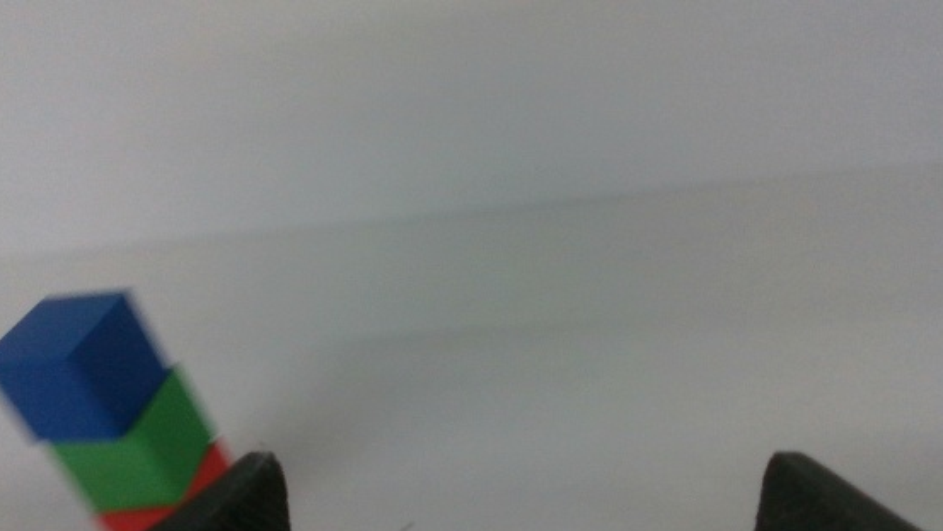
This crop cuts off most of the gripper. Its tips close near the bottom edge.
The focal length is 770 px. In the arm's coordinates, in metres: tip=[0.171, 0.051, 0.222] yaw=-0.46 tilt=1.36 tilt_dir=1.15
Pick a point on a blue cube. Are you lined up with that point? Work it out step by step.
Blue cube: at (74, 366)
Going straight down, the gripper lands: below the image
Offset right in the image ≈ -0.201 m
Offset up in the image ≈ 0.186 m
Image right, in the arm's axes = (cos(yaw), sin(yaw)) = (cos(-0.46), sin(-0.46)) = (0.896, -0.444)
Image up, in the arm's axes = (-sin(yaw), cos(yaw)) = (0.444, 0.896)
Move = offset right * image right + offset up * image up = -0.201 * (0.896, -0.444) + 0.186 * (0.444, 0.896) = (-0.098, 0.256) m
Target = tip + move = (0.171, 0.051) + (-0.098, 0.256) = (0.073, 0.307) m
Length of the move = sqrt((-0.098)^2 + 0.256^2) = 0.274 m
Lined up (within 0.02 m)? 0.274 >= 0.02, so no
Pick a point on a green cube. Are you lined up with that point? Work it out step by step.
Green cube: at (133, 470)
Going straight down, the gripper lands: below the image
Offset right in the image ≈ -0.205 m
Offset up in the image ≈ 0.189 m
Image right, in the arm's axes = (cos(yaw), sin(yaw)) = (cos(-0.46), sin(-0.46)) = (0.896, -0.444)
Image up, in the arm's axes = (-sin(yaw), cos(yaw)) = (0.444, 0.896)
Move = offset right * image right + offset up * image up = -0.205 * (0.896, -0.444) + 0.189 * (0.444, 0.896) = (-0.100, 0.260) m
Target = tip + move = (0.171, 0.051) + (-0.100, 0.260) = (0.071, 0.311) m
Length of the move = sqrt((-0.100)^2 + 0.260^2) = 0.279 m
Lined up (within 0.02 m)? 0.279 >= 0.02, so no
